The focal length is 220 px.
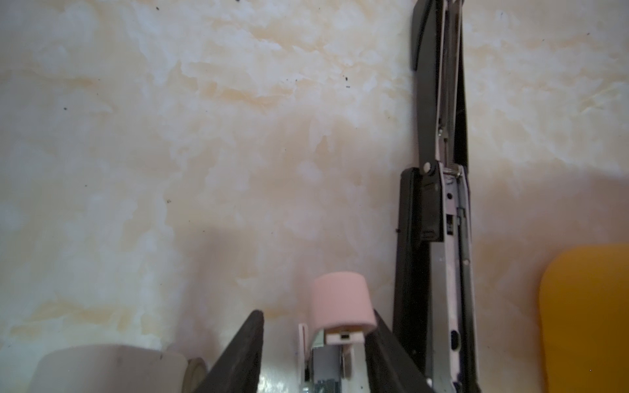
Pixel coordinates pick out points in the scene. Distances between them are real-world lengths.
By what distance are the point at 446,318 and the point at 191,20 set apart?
0.241 meters

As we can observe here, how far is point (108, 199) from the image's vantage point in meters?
0.131

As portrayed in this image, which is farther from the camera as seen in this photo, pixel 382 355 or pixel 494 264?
pixel 494 264

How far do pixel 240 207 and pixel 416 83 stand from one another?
14.8 cm

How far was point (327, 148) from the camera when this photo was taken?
0.502 ft

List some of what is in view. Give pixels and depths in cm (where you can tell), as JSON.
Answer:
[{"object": "yellow bin", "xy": [585, 306]}, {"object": "metal channel", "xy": [323, 367], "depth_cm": 10.9}, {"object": "long black stapler", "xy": [439, 210], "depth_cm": 12.4}, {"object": "small pink stapler", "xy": [340, 303], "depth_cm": 7.0}]

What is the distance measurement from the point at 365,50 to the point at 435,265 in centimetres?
15.2

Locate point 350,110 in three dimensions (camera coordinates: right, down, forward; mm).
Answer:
(27, -59, 160)

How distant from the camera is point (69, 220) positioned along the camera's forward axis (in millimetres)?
127

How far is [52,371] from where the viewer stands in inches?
2.37

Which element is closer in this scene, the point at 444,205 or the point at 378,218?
the point at 444,205

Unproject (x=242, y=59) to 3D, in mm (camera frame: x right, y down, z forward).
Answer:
(-50, -92, 157)

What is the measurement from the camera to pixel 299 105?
15.6 cm

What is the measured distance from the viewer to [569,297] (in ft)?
0.419

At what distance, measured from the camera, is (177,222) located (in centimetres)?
13.4

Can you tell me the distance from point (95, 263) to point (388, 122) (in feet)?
0.664

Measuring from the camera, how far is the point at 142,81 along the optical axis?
0.479ft
